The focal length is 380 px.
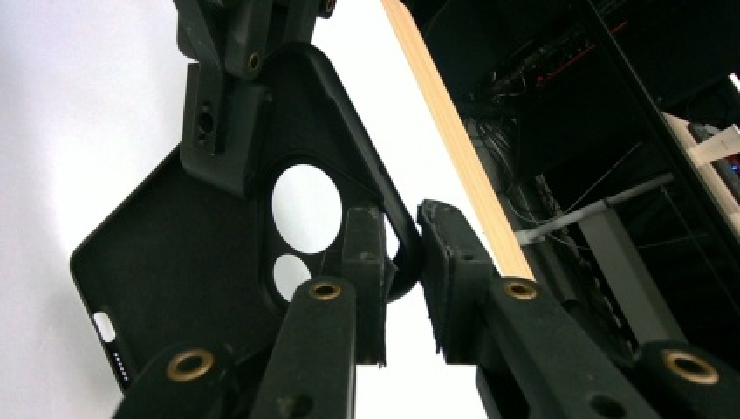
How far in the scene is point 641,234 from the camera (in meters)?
1.725

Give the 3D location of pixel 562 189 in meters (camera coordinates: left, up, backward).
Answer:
(-0.956, 0.095, -1.865)

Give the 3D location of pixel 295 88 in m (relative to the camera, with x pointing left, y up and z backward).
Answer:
(0.018, 0.030, -0.094)

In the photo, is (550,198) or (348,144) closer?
(348,144)

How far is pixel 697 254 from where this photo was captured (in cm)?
155.7

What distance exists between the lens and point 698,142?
43.74 inches

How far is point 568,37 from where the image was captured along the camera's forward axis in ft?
5.573

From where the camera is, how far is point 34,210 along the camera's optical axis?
0.196m

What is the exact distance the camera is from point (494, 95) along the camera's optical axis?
188.9 centimetres

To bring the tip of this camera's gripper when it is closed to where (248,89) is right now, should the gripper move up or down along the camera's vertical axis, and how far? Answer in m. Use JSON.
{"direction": "up", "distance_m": 0.037}

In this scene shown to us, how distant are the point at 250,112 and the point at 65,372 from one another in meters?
0.174

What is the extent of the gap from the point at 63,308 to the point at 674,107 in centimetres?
165.4

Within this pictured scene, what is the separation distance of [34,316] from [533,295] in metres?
0.221

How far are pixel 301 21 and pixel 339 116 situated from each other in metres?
0.057

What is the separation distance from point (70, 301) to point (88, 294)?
1.15 inches

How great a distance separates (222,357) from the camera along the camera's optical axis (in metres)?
0.055

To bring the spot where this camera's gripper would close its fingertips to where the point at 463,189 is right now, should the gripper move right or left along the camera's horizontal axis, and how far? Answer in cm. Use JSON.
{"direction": "right", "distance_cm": 10.0}

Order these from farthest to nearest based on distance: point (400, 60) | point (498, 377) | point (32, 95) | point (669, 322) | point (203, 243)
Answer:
1. point (669, 322)
2. point (400, 60)
3. point (32, 95)
4. point (203, 243)
5. point (498, 377)

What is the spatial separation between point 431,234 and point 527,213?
76.37 inches

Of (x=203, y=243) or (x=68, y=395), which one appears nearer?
(x=203, y=243)

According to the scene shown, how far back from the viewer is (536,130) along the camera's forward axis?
1.785 m

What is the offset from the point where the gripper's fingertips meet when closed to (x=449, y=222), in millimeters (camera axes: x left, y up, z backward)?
(-10, 3, 22)

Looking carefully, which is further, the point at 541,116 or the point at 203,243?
the point at 541,116

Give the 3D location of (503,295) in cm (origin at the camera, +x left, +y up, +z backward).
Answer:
(-2.4, -1.6, -6.8)

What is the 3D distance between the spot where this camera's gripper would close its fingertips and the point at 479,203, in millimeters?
394

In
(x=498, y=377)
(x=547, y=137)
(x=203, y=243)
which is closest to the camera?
(x=498, y=377)

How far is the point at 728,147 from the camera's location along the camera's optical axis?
38.89 inches
